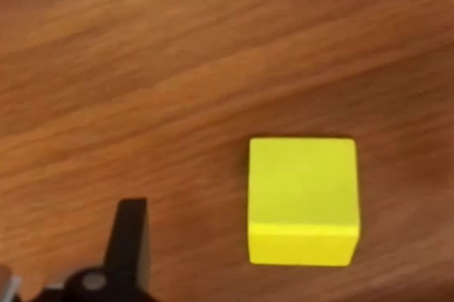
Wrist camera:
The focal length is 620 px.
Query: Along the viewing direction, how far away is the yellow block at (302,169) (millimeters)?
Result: 179
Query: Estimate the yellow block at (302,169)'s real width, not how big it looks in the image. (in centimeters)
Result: 3.0
